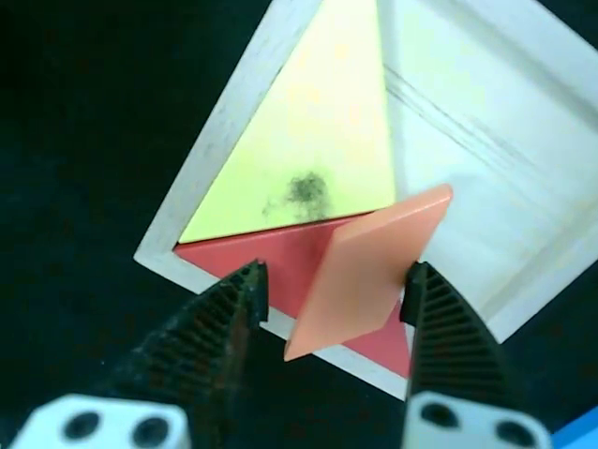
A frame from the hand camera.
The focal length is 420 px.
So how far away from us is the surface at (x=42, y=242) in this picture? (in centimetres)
14.6
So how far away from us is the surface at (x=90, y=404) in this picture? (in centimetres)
7.6
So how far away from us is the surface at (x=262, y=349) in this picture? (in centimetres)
16.4
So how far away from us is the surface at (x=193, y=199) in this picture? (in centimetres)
13.4
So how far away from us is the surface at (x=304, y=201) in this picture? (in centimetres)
13.3
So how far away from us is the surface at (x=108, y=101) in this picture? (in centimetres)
12.5
